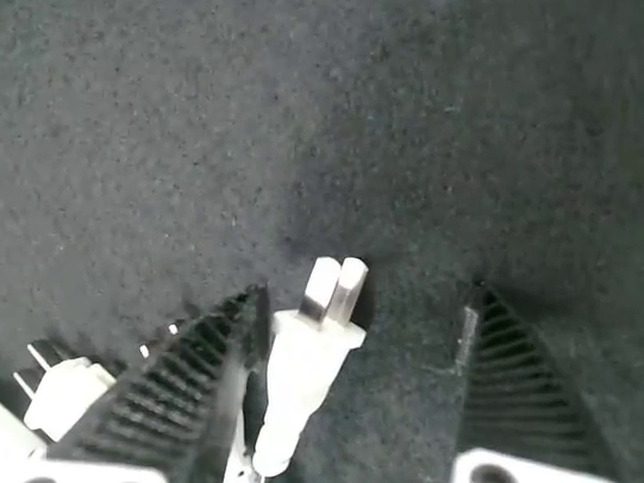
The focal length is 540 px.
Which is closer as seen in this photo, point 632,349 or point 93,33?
point 632,349

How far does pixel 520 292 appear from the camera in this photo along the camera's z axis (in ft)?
0.383

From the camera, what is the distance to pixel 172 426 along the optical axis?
87mm

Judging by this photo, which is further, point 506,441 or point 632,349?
point 632,349

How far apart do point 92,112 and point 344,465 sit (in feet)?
0.381

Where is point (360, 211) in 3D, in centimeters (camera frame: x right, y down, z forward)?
(0.9, -0.7, 12.5)

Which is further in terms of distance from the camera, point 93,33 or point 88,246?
point 88,246

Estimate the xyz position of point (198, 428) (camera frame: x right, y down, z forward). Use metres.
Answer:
(-0.020, 0.030, 0.088)

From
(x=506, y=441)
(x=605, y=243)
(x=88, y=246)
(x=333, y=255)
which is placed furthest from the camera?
(x=88, y=246)

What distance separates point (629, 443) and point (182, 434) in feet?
0.304

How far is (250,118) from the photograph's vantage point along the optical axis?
12.8 cm

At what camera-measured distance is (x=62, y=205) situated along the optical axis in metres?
0.156

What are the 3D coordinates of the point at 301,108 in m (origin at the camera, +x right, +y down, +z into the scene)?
(-0.005, -0.030, 0.123)

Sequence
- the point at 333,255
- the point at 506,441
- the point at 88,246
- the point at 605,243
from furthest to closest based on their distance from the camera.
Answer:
the point at 88,246 → the point at 333,255 → the point at 605,243 → the point at 506,441

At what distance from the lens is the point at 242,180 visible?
133 millimetres

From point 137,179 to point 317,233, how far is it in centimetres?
5.3

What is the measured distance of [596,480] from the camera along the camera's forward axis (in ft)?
0.247

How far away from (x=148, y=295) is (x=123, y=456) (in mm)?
78

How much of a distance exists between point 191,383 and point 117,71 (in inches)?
3.37

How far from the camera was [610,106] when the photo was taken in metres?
0.102

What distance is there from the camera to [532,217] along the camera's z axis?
0.112m

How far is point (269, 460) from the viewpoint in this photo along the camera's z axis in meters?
0.132

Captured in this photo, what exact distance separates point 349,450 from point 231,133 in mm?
87
